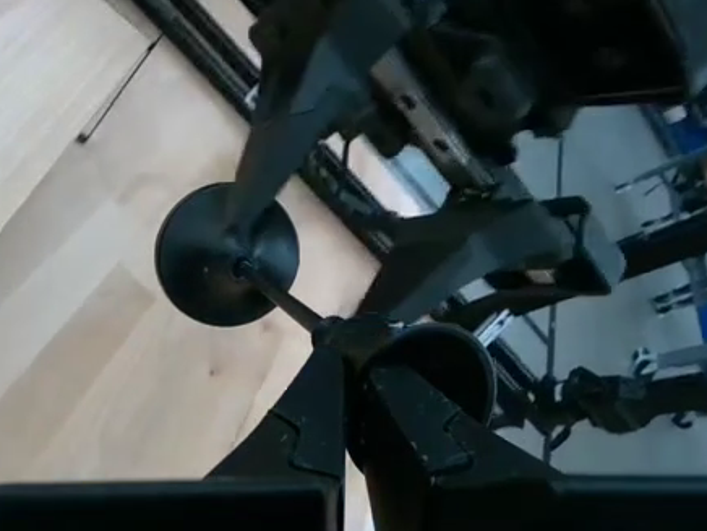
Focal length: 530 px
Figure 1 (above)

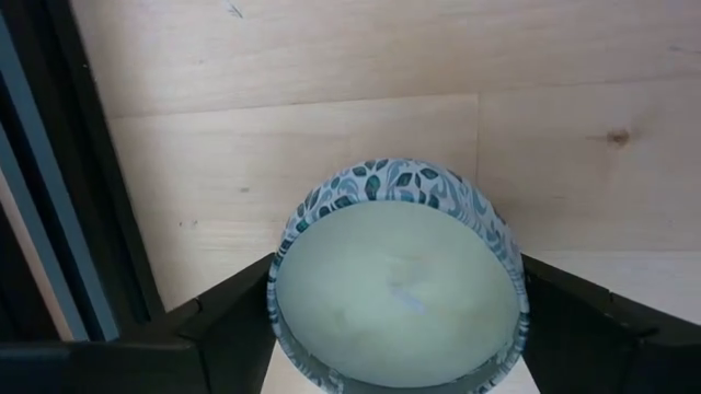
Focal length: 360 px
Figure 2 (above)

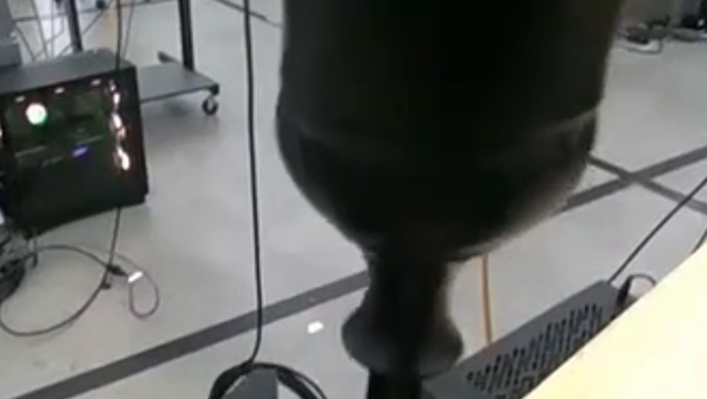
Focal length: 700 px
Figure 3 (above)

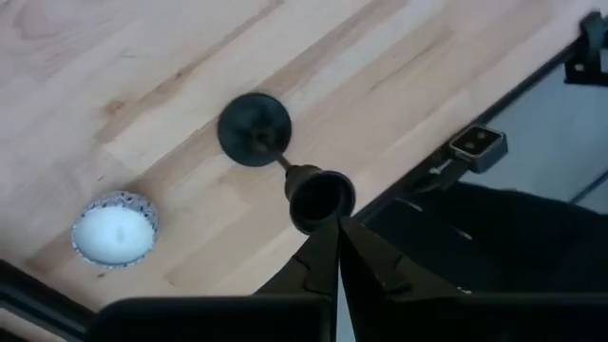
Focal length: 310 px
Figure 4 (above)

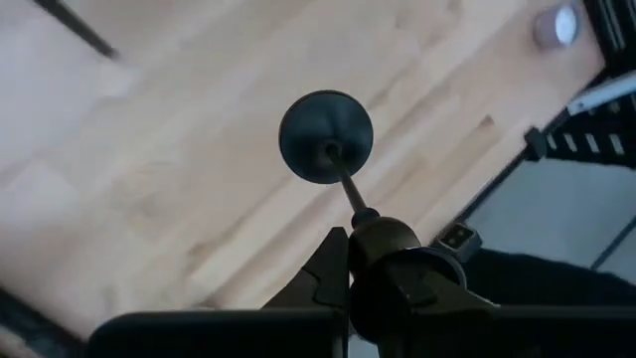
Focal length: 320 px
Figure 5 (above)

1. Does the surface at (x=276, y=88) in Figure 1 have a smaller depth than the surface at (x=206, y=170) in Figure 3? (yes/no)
Yes
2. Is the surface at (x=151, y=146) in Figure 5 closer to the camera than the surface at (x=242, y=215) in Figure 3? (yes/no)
Yes
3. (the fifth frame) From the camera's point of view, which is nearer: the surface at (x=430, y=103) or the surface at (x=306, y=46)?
surface at (x=306, y=46)
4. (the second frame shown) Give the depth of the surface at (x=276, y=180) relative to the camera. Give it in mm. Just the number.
101
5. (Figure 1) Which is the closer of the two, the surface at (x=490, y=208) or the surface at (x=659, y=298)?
surface at (x=490, y=208)
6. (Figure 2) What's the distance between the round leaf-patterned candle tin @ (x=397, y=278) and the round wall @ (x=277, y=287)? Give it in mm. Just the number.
29
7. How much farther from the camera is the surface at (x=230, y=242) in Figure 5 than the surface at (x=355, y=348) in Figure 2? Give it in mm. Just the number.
307
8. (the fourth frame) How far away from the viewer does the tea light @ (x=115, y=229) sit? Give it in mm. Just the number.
245
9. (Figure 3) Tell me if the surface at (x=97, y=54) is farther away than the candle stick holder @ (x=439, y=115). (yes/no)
Yes
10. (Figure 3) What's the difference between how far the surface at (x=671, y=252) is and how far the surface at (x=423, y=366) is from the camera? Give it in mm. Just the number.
2332
